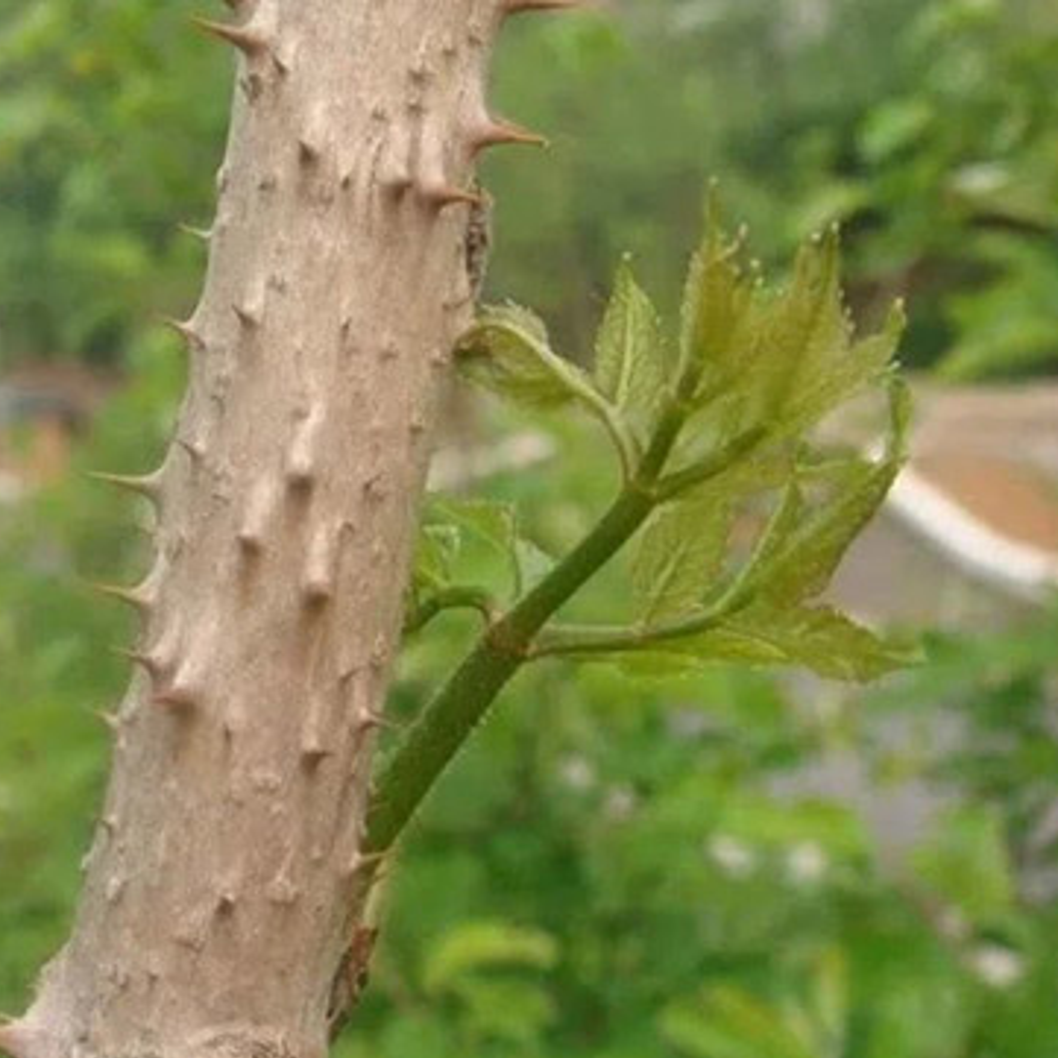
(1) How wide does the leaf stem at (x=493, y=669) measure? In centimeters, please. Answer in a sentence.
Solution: To fit around the leaf stem at (x=493, y=669), the fingers should spread 0.5 cm.
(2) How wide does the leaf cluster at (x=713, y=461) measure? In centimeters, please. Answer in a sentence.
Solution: To fit around the leaf cluster at (x=713, y=461), the fingers should spread 4.6 cm.
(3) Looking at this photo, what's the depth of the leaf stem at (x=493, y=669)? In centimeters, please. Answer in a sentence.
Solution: The range from the camera to the leaf stem at (x=493, y=669) is 41.7 cm.
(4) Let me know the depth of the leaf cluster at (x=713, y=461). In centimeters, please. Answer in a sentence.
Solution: From the viewpoint of this photo, the leaf cluster at (x=713, y=461) is 39.6 cm away.
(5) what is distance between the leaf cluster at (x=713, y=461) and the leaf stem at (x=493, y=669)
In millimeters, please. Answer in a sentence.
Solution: The segment joining the leaf cluster at (x=713, y=461) and the leaf stem at (x=493, y=669) has a length of 37 mm.
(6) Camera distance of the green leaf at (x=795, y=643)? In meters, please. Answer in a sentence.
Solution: The green leaf at (x=795, y=643) appears at a camera distance of 0.413 m.
